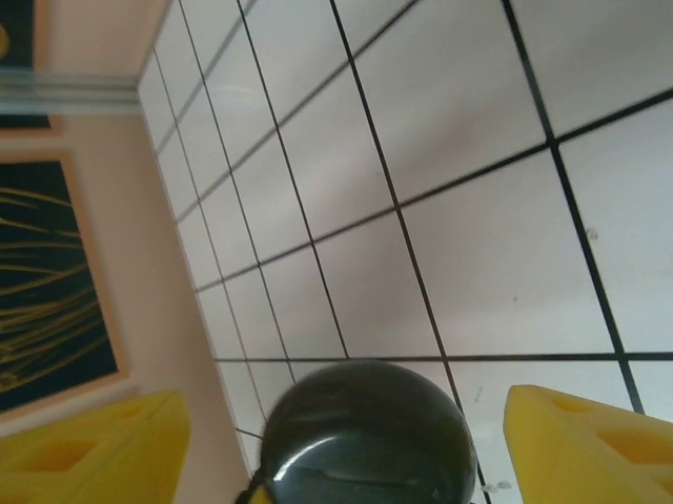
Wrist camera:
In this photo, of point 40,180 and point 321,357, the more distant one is point 40,180.
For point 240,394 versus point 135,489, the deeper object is point 240,394.
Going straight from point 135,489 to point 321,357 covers 30 centimeters.
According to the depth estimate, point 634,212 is 17 centimeters from the camera.
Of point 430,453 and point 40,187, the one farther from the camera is point 40,187.
